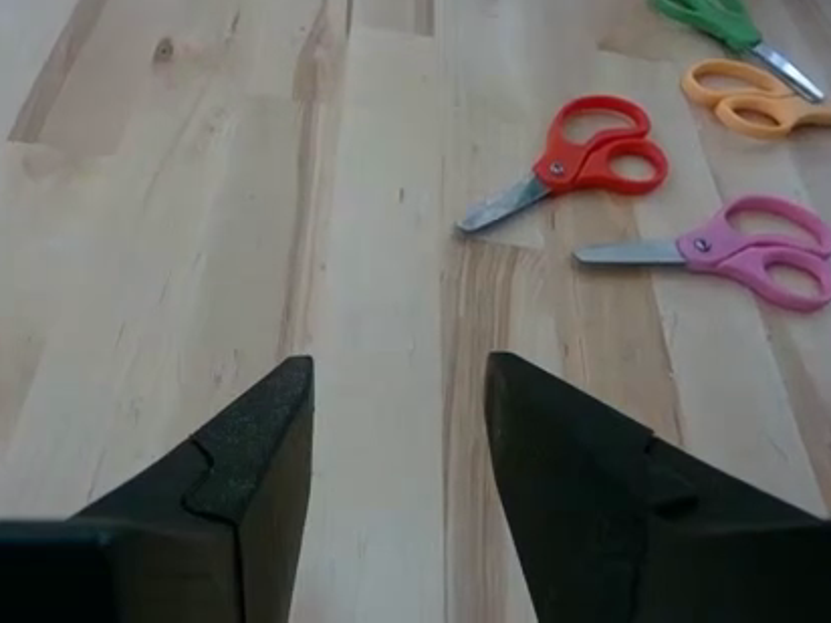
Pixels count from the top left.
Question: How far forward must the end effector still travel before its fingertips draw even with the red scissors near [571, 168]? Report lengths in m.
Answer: Approx. 0.179 metres

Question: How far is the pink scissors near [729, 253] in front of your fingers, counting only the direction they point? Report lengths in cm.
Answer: Approx. 15.4 centimetres

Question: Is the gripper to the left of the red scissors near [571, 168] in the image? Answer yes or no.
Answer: Yes

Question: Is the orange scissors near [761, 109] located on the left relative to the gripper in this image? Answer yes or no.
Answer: No

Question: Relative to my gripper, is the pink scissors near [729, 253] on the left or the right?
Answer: Right

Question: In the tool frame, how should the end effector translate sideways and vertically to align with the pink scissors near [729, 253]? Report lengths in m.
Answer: 0.146 metres to the right; 0.029 metres down

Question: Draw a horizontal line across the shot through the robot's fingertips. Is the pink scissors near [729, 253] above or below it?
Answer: Above

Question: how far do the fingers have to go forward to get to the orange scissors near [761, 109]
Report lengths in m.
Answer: Approx. 0.237 metres

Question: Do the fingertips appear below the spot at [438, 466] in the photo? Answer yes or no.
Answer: No

